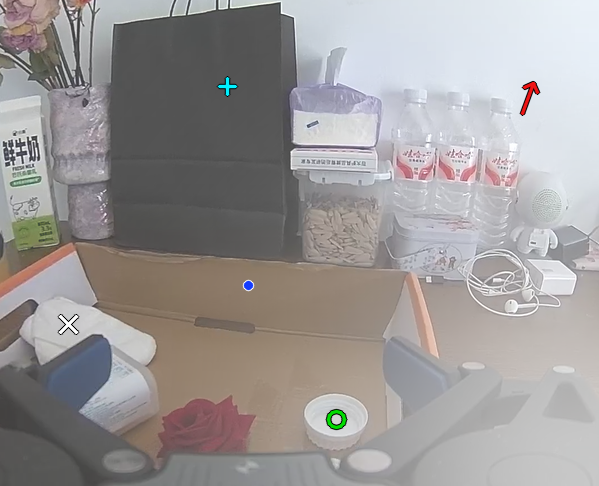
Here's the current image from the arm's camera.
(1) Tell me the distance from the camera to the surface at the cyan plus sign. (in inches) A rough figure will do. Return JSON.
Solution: {"result_in": 19}
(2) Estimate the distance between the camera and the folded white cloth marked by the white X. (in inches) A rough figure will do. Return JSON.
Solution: {"result_in": 12}
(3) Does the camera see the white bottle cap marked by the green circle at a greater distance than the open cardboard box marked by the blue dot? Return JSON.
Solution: {"result": false}
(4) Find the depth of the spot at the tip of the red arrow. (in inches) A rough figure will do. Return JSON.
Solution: {"result_in": 20}
